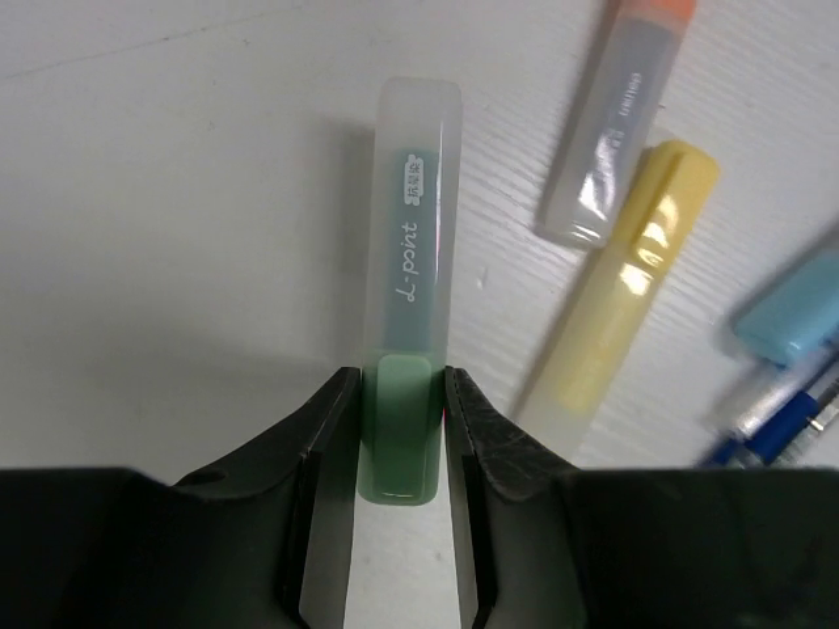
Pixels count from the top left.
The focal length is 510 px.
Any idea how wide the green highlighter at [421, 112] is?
Something like 2.3 cm.

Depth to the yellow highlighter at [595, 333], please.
Depth: 17.6 cm.

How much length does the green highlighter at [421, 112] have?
11.4 cm or so.

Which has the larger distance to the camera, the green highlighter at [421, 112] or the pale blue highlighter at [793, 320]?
Probably the pale blue highlighter.

